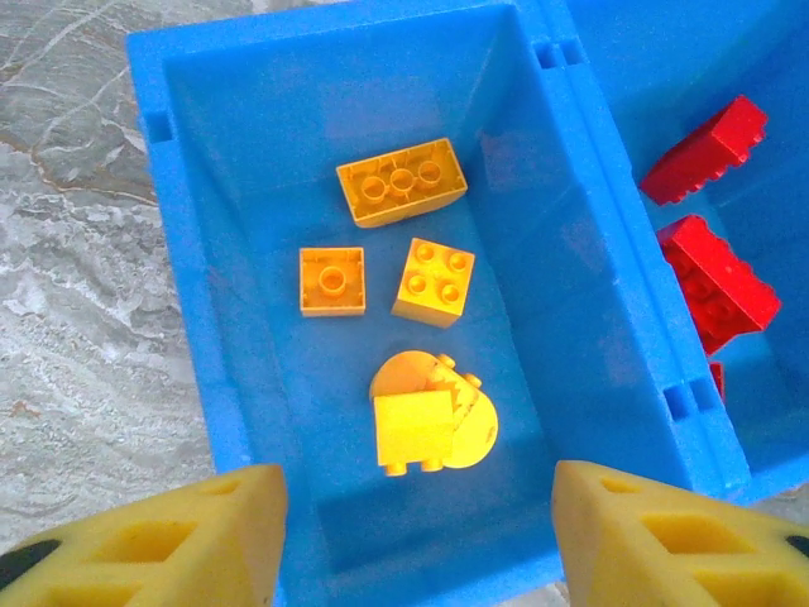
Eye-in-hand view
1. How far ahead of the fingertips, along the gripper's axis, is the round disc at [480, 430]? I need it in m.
The fingertips would draw even with the round disc at [480, 430] after a forward move of 0.115 meters.
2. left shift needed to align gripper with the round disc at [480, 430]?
No.
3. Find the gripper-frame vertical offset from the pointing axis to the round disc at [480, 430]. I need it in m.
The gripper's vertical error to the round disc at [480, 430], expressed in its own frame, is 0.081 meters down.
